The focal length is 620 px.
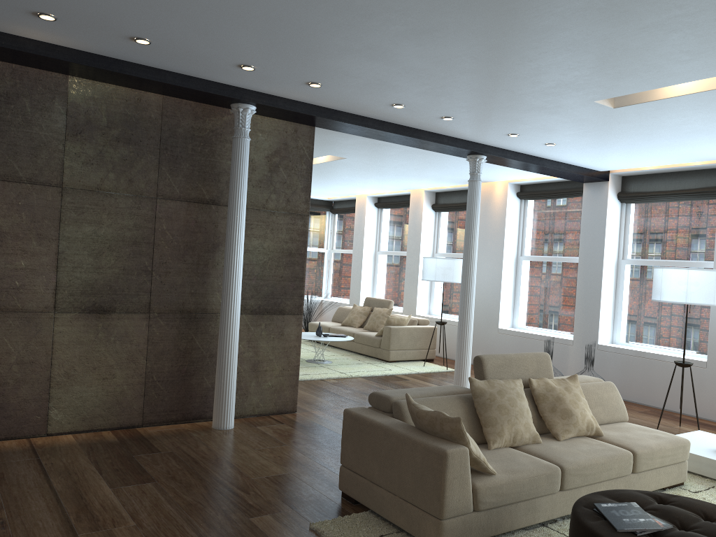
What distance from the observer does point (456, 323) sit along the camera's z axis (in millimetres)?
10692

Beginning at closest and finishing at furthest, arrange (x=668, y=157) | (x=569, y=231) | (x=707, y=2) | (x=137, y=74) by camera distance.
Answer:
(x=707, y=2)
(x=137, y=74)
(x=668, y=157)
(x=569, y=231)

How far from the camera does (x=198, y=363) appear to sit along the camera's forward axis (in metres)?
5.67

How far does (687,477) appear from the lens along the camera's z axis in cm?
494

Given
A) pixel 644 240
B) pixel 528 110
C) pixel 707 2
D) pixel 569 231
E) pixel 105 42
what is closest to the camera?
pixel 707 2

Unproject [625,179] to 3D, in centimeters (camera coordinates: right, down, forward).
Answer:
(368, -123, 853)

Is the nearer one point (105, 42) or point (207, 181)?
point (105, 42)

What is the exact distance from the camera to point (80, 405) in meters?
5.11

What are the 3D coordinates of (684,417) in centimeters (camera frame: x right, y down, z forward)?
(382, 175, 726)

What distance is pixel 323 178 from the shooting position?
35.5 feet

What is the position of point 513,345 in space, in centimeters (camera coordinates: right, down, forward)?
(242, 119, 963)

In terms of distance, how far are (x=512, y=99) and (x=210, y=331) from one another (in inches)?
132

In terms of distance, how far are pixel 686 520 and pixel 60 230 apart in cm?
472

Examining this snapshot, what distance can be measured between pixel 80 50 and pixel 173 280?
2.00 m

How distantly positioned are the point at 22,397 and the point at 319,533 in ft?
9.22

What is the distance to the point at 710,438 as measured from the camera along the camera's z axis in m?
5.60

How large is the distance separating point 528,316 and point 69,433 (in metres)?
6.97

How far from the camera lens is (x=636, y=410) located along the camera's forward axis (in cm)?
748

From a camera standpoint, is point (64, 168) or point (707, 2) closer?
point (707, 2)

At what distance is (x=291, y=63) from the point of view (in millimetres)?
4586

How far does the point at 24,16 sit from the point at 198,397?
3.35m

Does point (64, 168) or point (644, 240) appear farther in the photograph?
point (644, 240)

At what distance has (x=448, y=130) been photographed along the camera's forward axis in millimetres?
6451
